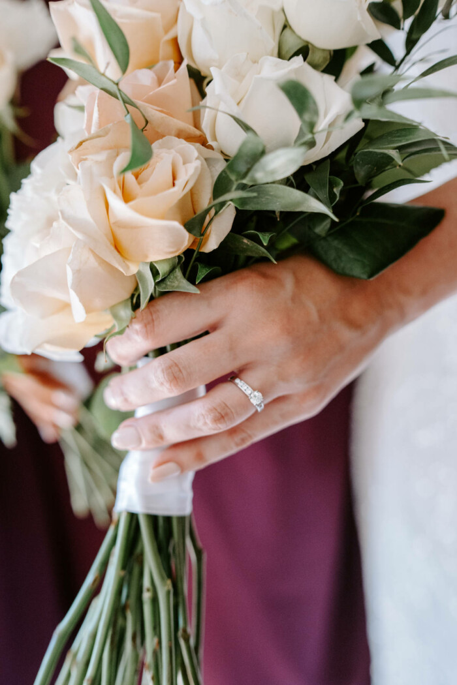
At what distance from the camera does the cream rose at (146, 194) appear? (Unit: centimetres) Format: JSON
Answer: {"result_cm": 37.8}
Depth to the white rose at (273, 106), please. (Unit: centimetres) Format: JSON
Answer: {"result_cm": 37.1}
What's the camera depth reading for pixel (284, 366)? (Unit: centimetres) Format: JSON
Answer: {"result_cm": 49.2}
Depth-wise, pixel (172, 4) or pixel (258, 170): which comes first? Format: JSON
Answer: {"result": "pixel (258, 170)"}
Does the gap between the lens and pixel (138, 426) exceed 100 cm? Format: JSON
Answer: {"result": false}
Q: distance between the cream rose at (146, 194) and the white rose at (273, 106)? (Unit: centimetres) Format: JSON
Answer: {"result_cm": 8.2}
